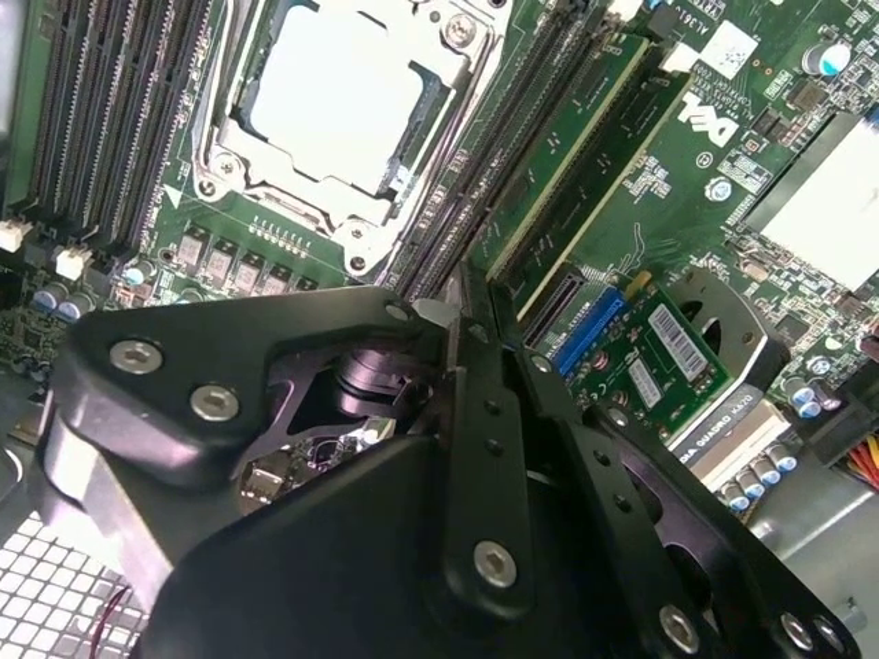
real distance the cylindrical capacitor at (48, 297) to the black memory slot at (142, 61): 4 in
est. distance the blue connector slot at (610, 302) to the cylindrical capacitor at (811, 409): 4 in
